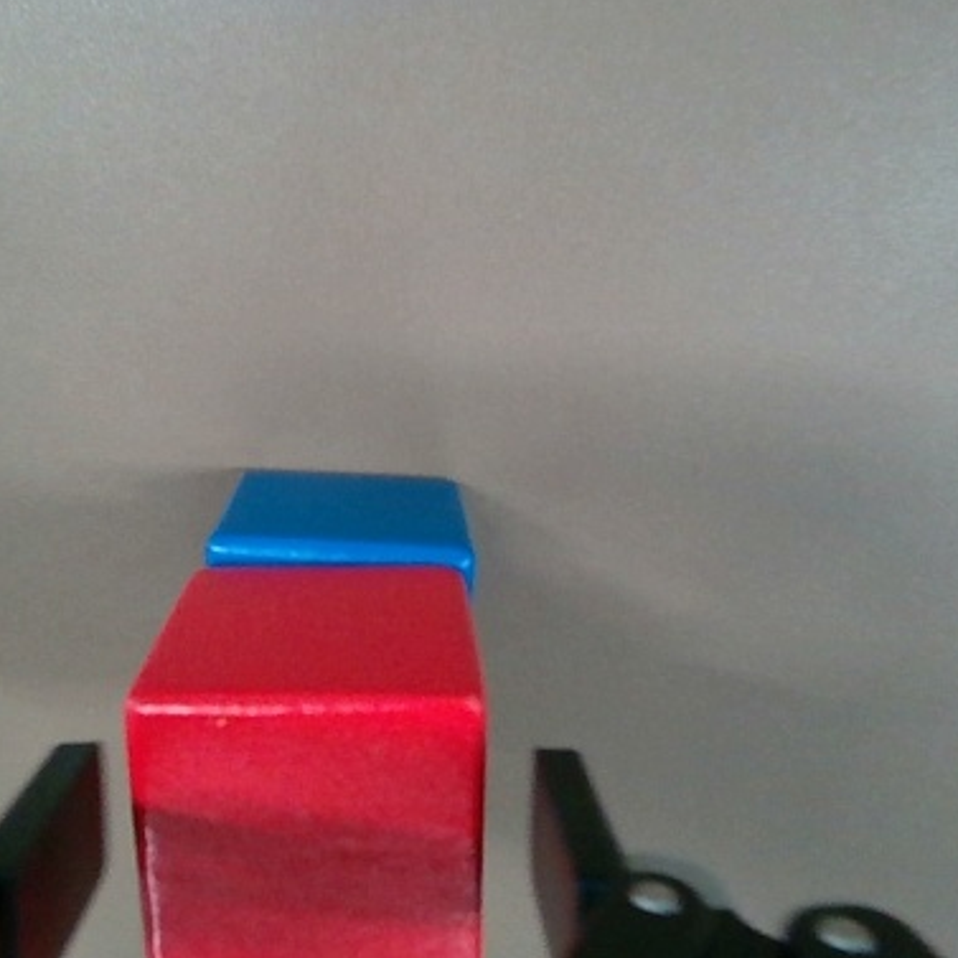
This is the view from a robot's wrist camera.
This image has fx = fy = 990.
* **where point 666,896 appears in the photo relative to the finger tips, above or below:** Below.
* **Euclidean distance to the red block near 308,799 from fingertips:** 0.028 m.
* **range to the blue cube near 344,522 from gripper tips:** 0.054 m.
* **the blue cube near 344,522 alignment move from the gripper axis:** Right by 0.002 m, up by 0.039 m.
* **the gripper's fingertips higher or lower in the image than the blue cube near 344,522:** Lower.
